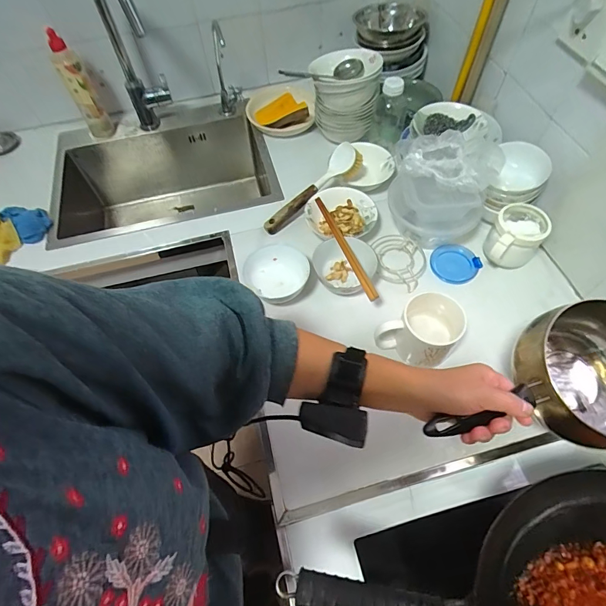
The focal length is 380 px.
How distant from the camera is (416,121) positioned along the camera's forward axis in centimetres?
77.1

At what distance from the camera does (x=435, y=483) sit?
596 millimetres

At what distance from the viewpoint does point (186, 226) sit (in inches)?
30.61

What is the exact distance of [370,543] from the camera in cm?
55.5

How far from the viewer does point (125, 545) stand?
0.230m

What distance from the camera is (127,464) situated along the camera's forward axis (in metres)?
0.263

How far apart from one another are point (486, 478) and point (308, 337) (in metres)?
0.421

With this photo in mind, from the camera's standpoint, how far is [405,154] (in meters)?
0.638

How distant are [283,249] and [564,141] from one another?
1.712ft

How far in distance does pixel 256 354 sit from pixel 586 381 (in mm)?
433

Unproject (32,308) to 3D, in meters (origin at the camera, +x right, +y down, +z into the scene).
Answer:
(-0.152, 0.003, 0.215)

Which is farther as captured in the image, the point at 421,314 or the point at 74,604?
the point at 421,314

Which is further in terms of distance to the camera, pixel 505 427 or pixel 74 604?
pixel 505 427

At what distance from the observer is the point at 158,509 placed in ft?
0.862

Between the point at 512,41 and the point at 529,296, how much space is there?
0.469 m

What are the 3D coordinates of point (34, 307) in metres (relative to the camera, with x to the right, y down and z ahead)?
(-0.151, 0.003, 0.216)

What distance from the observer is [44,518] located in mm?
195

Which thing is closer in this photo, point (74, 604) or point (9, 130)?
point (74, 604)

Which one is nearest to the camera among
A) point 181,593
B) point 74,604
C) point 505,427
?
point 74,604

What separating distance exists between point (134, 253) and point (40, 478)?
24.71 inches

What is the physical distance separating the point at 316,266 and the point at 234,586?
0.486m

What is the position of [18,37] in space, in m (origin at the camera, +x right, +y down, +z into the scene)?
(-0.573, -0.534, 0.772)

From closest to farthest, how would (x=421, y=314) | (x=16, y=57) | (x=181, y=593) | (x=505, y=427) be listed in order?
(x=181, y=593) → (x=505, y=427) → (x=421, y=314) → (x=16, y=57)
